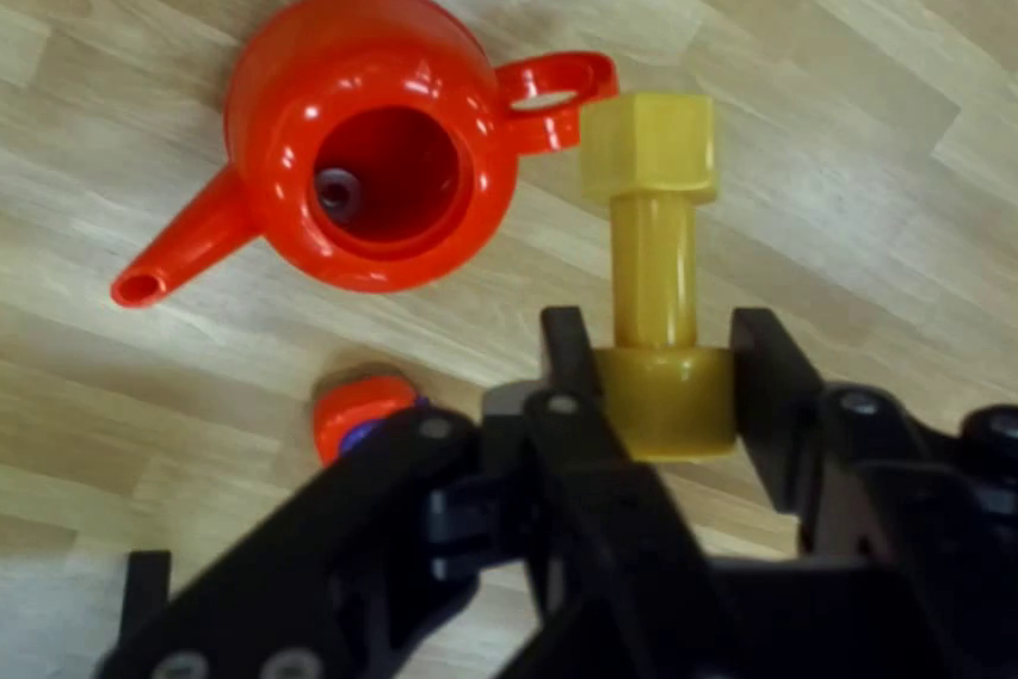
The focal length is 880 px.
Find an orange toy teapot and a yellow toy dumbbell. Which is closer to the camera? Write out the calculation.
Orange toy teapot: at (375, 43), depth ≈ 28.3 cm
Yellow toy dumbbell: at (655, 270), depth ≈ 16.2 cm
Comparison: 16.2 < 28.3
Closer to the camera: yellow toy dumbbell
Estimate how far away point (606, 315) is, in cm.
43.5
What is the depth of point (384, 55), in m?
0.280
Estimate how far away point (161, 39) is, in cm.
33.0
